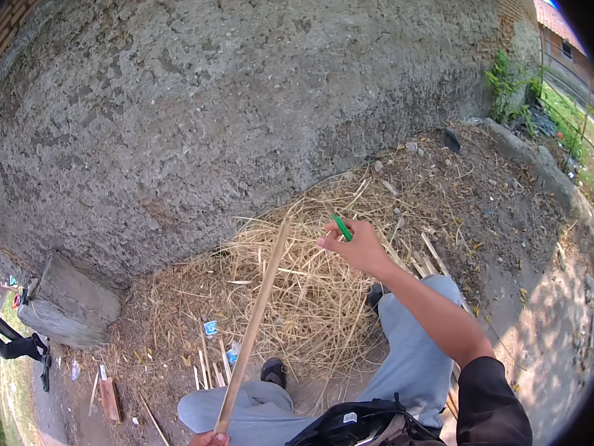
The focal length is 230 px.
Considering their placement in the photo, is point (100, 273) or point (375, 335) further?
point (100, 273)

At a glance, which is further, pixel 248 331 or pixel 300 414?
pixel 300 414

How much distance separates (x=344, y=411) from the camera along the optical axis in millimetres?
308

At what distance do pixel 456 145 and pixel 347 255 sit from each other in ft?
4.373

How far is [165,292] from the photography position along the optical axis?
1.015 meters

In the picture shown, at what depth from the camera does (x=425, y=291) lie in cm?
32.0

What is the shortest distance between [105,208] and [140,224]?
7.74 inches

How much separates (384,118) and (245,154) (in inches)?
30.14

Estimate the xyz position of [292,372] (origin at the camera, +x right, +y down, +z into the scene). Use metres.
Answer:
(-0.005, 0.574, 0.751)

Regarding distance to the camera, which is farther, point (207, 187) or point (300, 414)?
point (207, 187)

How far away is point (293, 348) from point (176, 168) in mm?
856

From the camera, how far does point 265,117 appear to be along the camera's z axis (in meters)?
0.834

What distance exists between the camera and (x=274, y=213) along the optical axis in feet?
3.771

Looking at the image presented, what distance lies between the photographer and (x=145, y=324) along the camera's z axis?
0.931 metres

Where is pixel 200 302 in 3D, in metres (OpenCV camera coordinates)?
(-0.455, 0.380, 0.981)

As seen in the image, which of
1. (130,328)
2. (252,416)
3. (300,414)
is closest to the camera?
(252,416)

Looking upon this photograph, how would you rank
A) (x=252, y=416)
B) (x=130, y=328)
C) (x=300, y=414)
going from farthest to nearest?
(x=130, y=328) → (x=300, y=414) → (x=252, y=416)

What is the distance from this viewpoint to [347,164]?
1.192m

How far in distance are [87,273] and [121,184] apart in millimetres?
636

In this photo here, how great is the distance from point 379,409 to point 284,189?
1004 millimetres

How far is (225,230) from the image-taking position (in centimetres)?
113.0

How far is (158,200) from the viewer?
85.0 centimetres

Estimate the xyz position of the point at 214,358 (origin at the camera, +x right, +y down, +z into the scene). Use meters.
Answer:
(-0.357, 0.609, 0.847)
